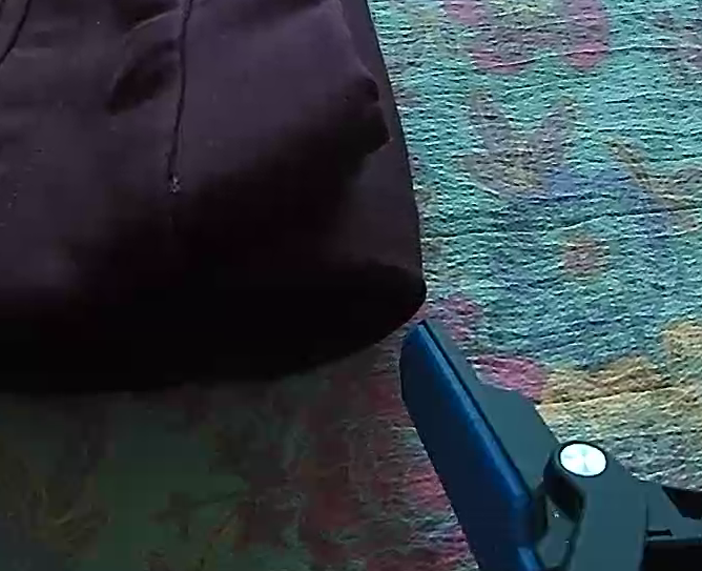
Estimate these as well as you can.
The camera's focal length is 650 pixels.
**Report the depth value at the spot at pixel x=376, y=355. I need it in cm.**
14.4

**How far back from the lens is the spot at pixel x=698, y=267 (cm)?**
16.1

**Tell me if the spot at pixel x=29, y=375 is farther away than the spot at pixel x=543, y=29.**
No.

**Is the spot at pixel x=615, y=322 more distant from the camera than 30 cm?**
No.

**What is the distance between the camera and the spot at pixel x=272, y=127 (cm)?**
11.9

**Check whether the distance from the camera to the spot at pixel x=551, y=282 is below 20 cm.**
Yes.

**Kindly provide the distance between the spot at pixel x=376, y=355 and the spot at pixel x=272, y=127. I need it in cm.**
5.6

